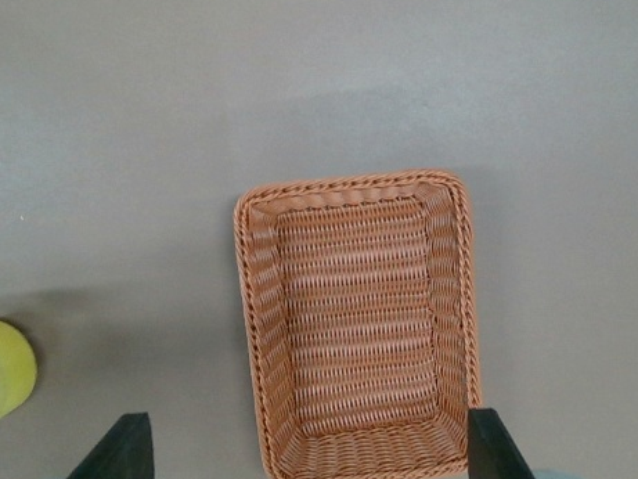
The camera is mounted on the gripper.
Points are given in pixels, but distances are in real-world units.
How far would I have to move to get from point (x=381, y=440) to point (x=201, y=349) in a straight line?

About 23.7 cm

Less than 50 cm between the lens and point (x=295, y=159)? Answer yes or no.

No

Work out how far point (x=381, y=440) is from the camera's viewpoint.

About 62.8 cm

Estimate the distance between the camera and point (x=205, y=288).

About 63.3 cm

